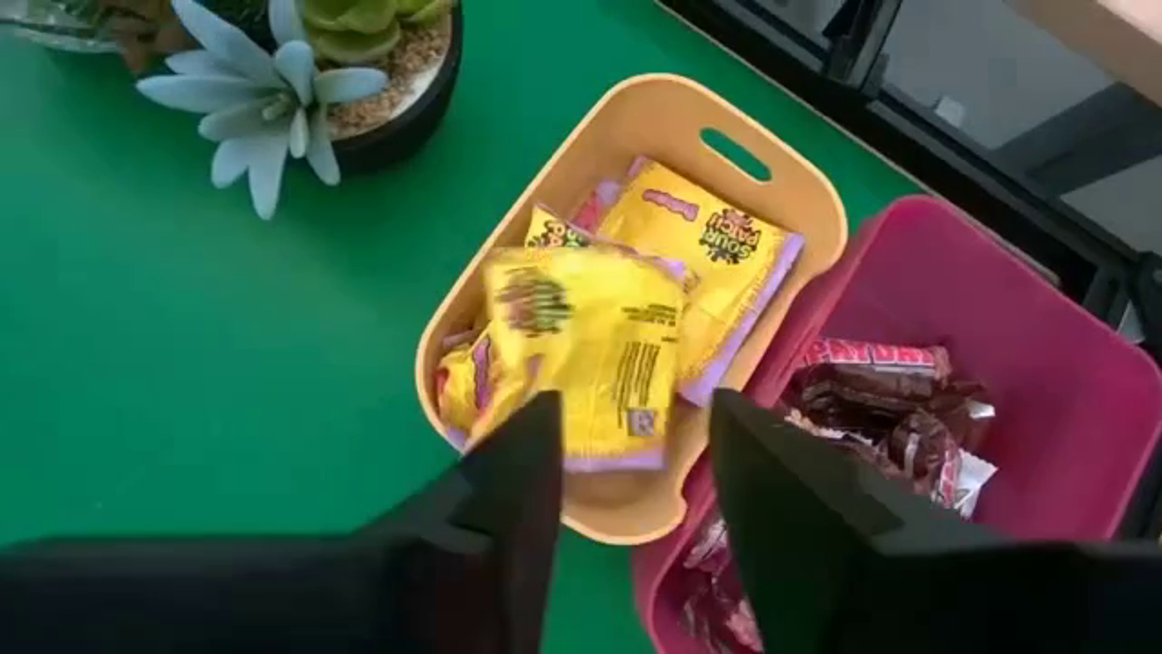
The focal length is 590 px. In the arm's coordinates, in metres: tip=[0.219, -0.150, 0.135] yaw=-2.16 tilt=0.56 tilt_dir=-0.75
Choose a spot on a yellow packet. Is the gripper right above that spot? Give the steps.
Yellow packet: pixel (581, 355)
Where the gripper would land: (583, 433)
Error right in the picture ≈ -0.001 m
Error up in the picture ≈ 0.027 m
Picture right, in the arm's axes = (cos(yaw), sin(yaw)) = (cos(-2.16), sin(-2.16)) = (-0.556, -0.831)
Picture up, in the arm's axes = (-sin(yaw), cos(yaw)) = (0.831, -0.556)
Move = error right × picture right + error up × picture up = -0.001 × (-0.556, -0.831) + 0.027 × (0.831, -0.556) = (0.023, -0.014) m
Goal = tip + move = (0.219, -0.150) + (0.023, -0.014) = (0.242, -0.164) m
Distance to move = √(0.023² + (-0.014)²) = 0.027 m
Lined up (within 0.02 m)? 0.027 ≥ 0.02, so no
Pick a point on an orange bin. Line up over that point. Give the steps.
Orange bin: pixel (797, 164)
Where the gripper would land: (583, 433)
Error right in the picture ≈ 0.080 m
Error up in the picture ≈ 0.099 m
Picture right, in the arm's axes = (cos(yaw), sin(yaw)) = (cos(-2.16), sin(-2.16)) = (-0.556, -0.831)
Picture up, in the arm's axes = (-sin(yaw), cos(yaw)) = (0.831, -0.556)
Move = error right × picture right + error up × picture up = 0.080 × (-0.556, -0.831) + 0.099 × (0.831, -0.556) = (0.038, -0.122) m
Goal = tip + move = (0.219, -0.150) + (0.038, -0.122) = (0.257, -0.272) m
Distance to move = √(0.038² + (-0.122)²) = 0.128 m
Lined up to begin with (within 0.02 m)? 0.128 ≥ 0.02, so no
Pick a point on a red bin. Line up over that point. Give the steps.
Red bin: pixel (1072, 364)
Where the gripper would land: (583, 433)
Error right in the picture ≈ 0.201 m
Error up in the picture ≈ 0.029 m
Picture right, in the arm's axes = (cos(yaw), sin(yaw)) = (cos(-2.16), sin(-2.16)) = (-0.556, -0.831)
Picture up, in the arm's axes = (-sin(yaw), cos(yaw)) = (0.831, -0.556)
Move = error right × picture right + error up × picture up = 0.201 × (-0.556, -0.831) + 0.029 × (0.831, -0.556) = (-0.088, -0.183) m
Goal = tip + move = (0.219, -0.150) + (-0.088, -0.183) = (0.131, -0.333) m
Distance to move = √((-0.088)² + (-0.183)²) = 0.203 m
Lined up to begin with (within 0.02 m)? 0.203 ≥ 0.02, so no
